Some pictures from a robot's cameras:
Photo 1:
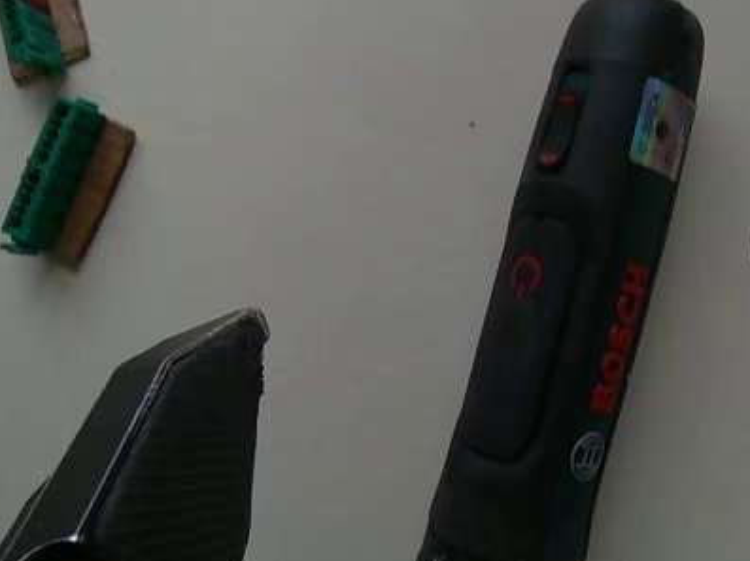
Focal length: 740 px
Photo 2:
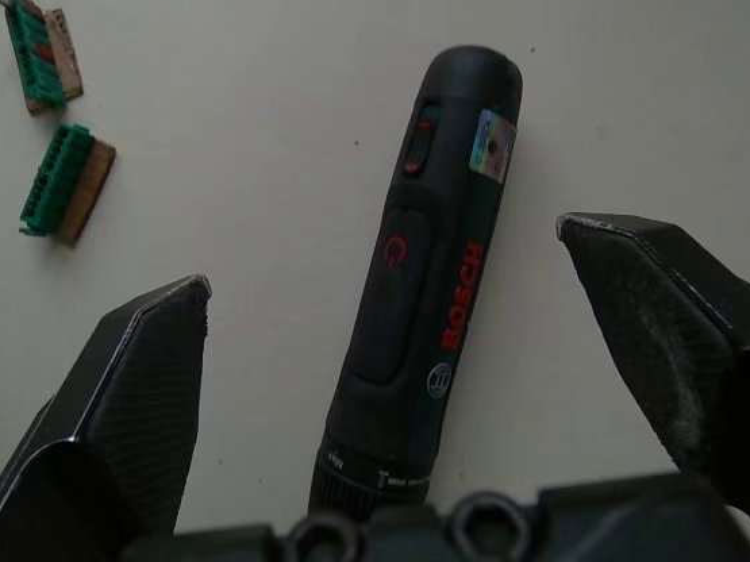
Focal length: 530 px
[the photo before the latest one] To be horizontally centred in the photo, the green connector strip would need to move right.
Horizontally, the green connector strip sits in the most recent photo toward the left.
